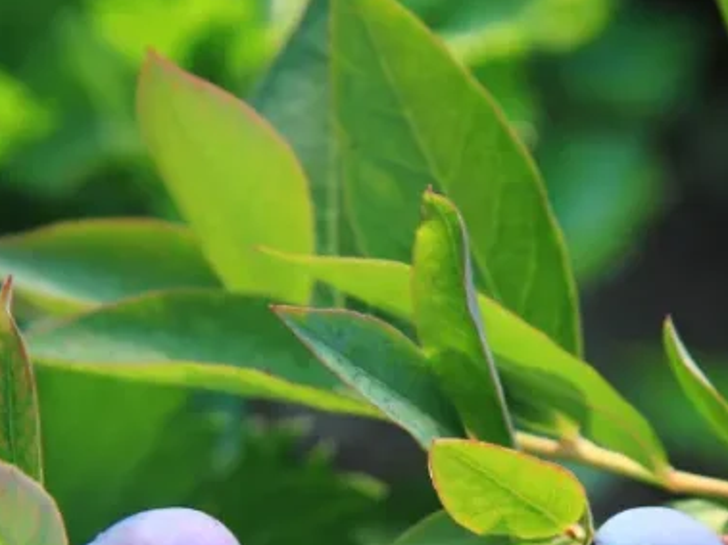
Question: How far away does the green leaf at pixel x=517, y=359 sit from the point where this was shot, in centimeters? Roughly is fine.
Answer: 22 centimeters

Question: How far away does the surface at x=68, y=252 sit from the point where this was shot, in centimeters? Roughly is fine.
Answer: 25 centimeters

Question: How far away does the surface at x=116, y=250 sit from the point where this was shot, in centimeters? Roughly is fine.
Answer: 25 centimeters

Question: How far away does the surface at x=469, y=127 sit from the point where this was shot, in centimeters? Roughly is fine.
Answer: 23 centimeters

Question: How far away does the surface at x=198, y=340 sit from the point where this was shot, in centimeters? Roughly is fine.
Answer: 23 centimeters

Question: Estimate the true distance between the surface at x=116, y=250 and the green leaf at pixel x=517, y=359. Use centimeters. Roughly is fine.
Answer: 5 centimeters

